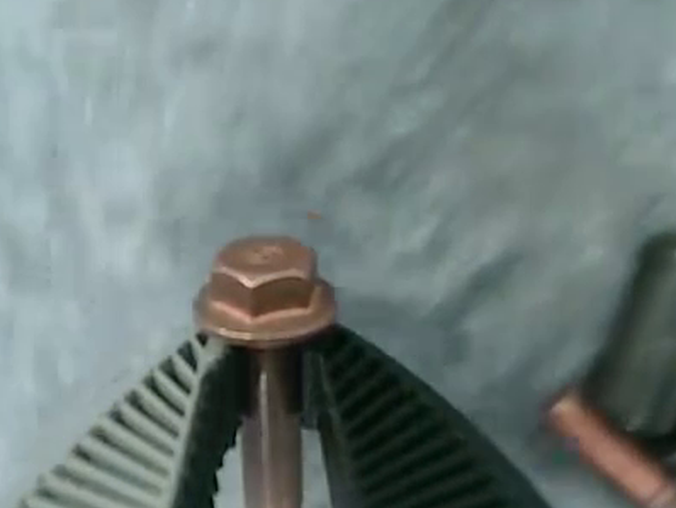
The Euclidean distance from the surface at (491, 97) to the copper bolt located at (272, 486) measures 0.07 meters.
Along the optical axis, the surface at (666, 488) is offset behind the copper bolt located at (272, 486) by 0.02 meters.
Comparing the surface at (253, 357) and the surface at (571, 374), the smaller distance from the camera belongs to the surface at (253, 357).
Measured from the camera, the surface at (430, 350) is 0.13 meters away.
